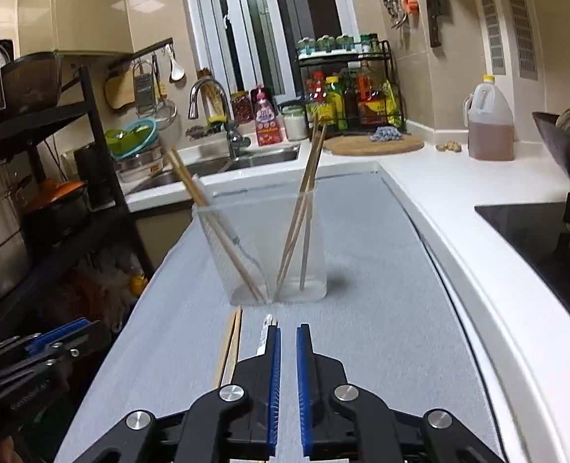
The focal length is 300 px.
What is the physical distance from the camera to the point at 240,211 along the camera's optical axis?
0.356 meters

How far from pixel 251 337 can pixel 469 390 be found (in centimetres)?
26.1

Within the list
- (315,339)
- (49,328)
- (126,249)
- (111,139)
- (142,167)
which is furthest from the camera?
(142,167)

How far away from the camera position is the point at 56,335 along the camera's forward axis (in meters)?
0.161

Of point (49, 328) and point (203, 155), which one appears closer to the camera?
point (49, 328)

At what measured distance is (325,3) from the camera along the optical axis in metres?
1.142

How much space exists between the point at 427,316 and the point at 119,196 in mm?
941

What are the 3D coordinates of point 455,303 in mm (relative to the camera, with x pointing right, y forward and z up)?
(216, 330, -86)

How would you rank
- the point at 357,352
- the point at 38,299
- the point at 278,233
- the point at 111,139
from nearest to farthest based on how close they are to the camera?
the point at 357,352, the point at 278,233, the point at 38,299, the point at 111,139

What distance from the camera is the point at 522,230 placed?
0.352 meters

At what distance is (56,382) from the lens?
4.27 inches

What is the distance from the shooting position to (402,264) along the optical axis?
43.0 cm

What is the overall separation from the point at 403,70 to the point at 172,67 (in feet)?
3.414

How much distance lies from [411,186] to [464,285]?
322mm

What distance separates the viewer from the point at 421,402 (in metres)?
0.230

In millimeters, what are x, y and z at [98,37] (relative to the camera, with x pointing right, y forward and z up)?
(-802, 923, 872)

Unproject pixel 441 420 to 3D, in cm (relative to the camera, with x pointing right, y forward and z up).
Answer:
(4.1, 5.8, -4.7)

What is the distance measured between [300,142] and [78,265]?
3.295 ft

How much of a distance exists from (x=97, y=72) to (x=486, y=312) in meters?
1.753

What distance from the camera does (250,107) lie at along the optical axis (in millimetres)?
1333

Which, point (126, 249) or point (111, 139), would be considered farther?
point (111, 139)

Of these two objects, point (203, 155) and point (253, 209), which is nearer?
point (253, 209)

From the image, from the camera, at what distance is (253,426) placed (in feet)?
0.212
